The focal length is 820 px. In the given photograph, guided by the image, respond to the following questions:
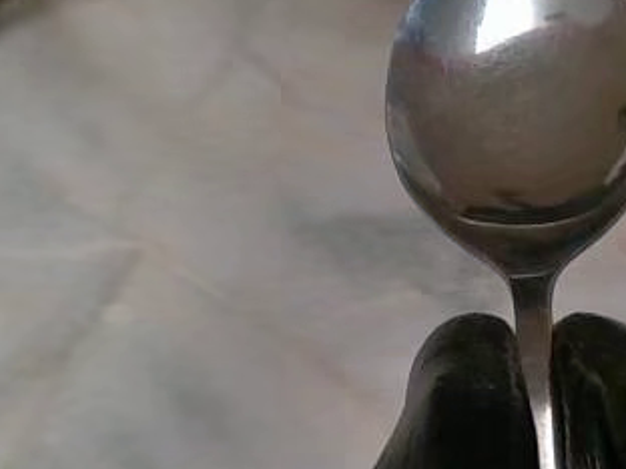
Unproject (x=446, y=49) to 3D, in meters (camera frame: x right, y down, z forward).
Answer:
(0.018, -0.025, 0.110)

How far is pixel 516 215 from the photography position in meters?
0.106

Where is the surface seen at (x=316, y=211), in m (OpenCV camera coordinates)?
(0.004, -0.019, 0.704)

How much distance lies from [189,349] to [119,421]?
81 millimetres

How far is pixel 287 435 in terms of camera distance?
2.147 feet

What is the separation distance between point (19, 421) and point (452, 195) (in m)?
0.654

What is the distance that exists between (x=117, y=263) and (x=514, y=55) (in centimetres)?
64.2

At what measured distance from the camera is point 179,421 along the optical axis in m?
0.670

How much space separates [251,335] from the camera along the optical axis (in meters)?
0.680

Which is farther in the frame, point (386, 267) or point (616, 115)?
point (386, 267)

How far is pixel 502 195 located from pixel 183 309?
608 millimetres

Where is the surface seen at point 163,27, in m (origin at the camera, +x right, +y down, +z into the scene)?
(-0.144, -0.201, 0.820)

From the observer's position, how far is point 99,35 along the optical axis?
0.831 m

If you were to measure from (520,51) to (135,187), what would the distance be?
661 mm

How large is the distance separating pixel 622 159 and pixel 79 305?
65.3cm

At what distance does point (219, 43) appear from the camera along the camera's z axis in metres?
0.797

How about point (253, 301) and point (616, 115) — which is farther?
point (253, 301)

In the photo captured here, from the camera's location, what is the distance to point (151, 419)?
67.3 centimetres

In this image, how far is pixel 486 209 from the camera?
0.107 m

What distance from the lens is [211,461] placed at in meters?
0.658
